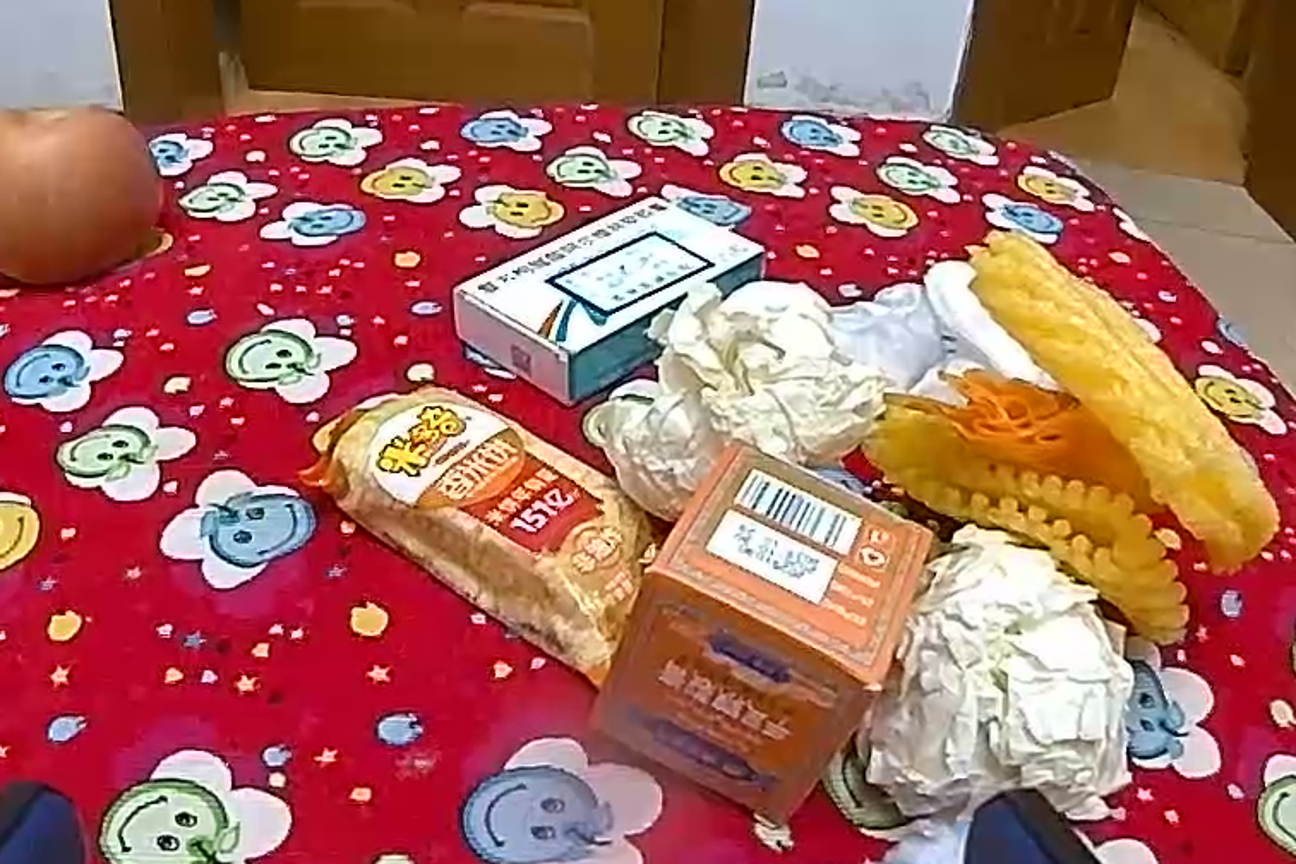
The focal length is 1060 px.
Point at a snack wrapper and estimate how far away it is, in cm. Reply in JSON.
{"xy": [432, 474], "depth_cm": 24.5}
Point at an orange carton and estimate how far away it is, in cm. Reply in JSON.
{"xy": [765, 628], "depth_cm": 16.9}
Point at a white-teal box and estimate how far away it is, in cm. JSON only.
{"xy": [575, 311], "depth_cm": 29.9}
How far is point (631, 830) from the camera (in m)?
0.198
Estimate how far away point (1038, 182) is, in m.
0.437
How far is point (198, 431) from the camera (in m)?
0.286
